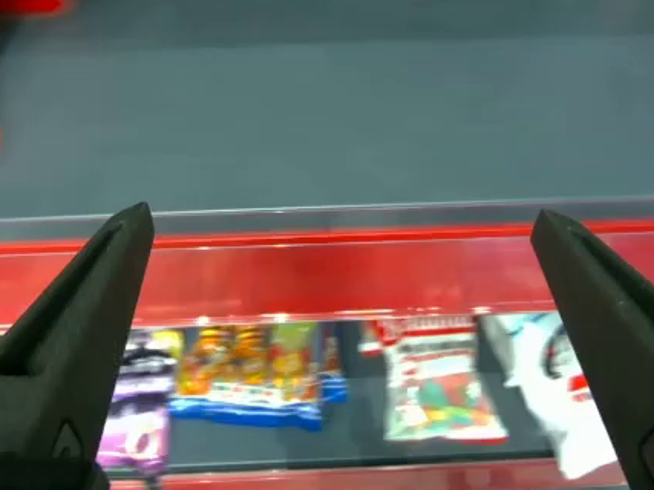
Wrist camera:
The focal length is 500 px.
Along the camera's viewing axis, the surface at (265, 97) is 0.21 m out.
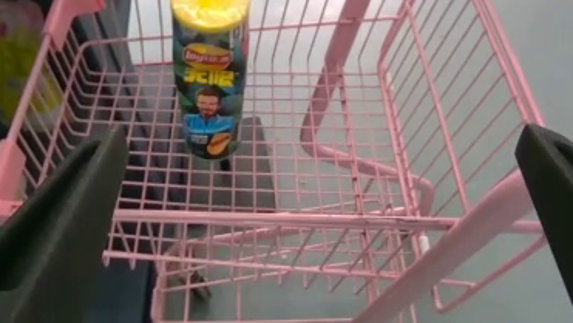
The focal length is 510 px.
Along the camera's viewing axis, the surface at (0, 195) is 0.36 m out.
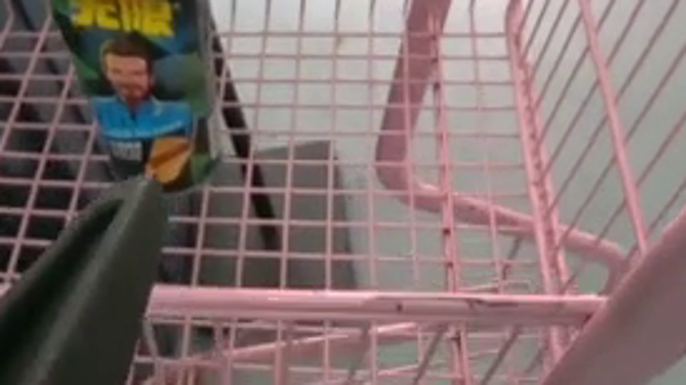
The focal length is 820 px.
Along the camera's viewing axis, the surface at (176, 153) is 0.40 m out.
